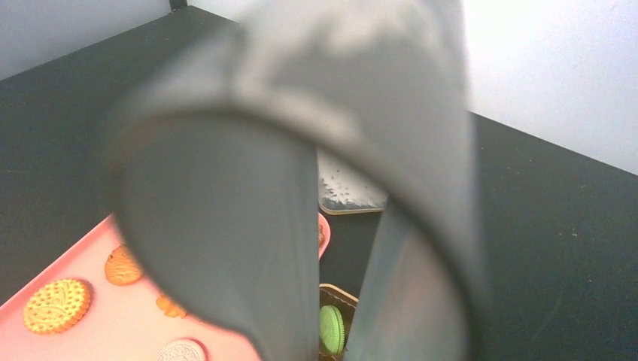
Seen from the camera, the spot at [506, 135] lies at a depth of 20.5 inches.
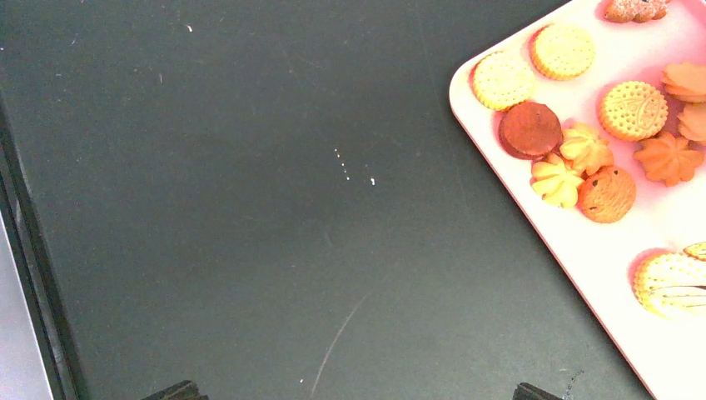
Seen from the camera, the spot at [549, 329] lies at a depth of 10.4 inches.
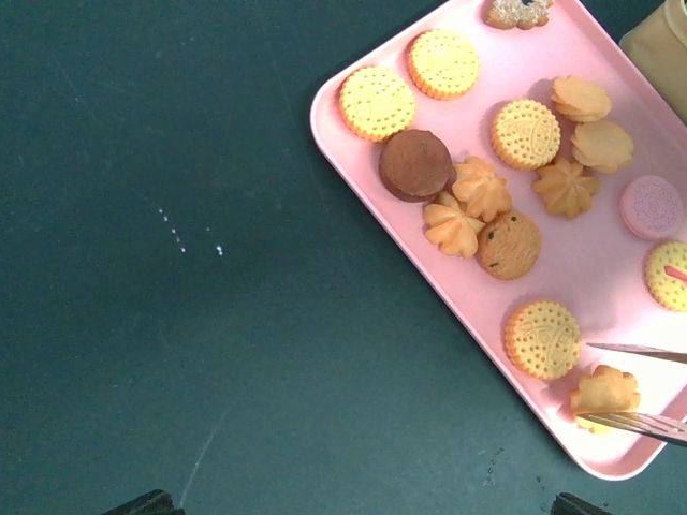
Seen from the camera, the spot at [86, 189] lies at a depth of 10.7 inches.
